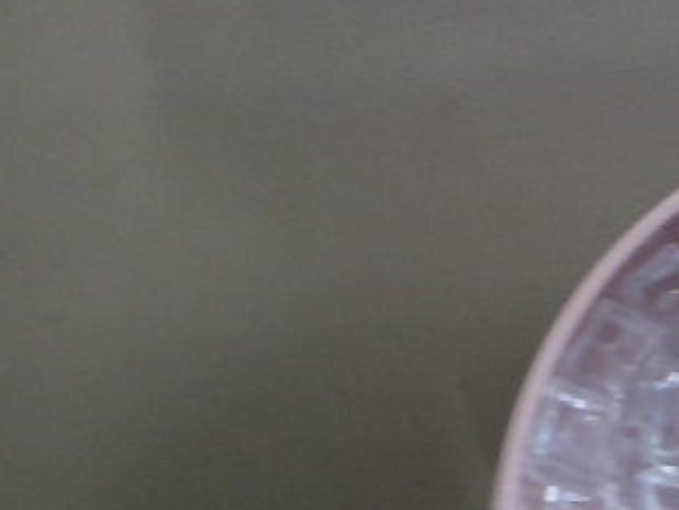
Estimate the true distance between the point at (154, 160) and the point at (233, 121). Give it in mm. Format: JSON
=> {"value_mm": 30}
Estimate the true distance between the point at (312, 62) and the point at (491, 141). Give it in mm. Format: JSON
=> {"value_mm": 66}
Estimate the true distance between the point at (231, 290) and the point at (340, 368). Give it in mm. Format: JSON
=> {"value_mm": 45}
Judge whether the point at (491, 141) lies more than 200 millimetres away from the camera. Format: JSON
=> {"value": true}
